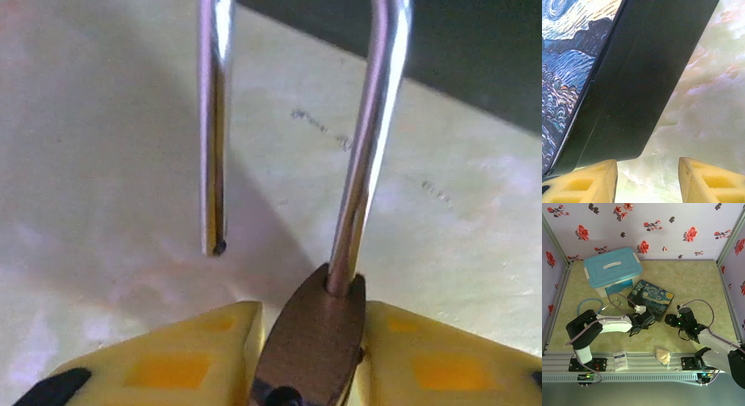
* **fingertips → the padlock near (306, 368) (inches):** 0.8
